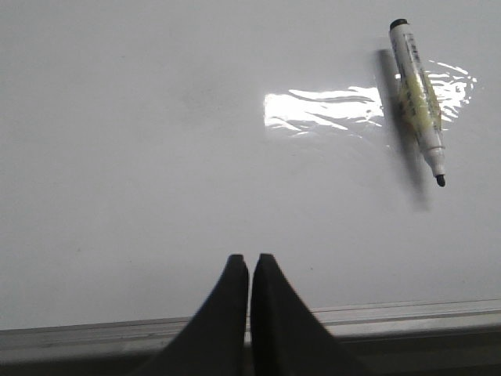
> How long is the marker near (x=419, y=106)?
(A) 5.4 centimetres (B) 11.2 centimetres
(B)
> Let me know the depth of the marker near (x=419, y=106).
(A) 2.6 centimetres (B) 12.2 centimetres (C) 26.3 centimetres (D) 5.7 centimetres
(C)
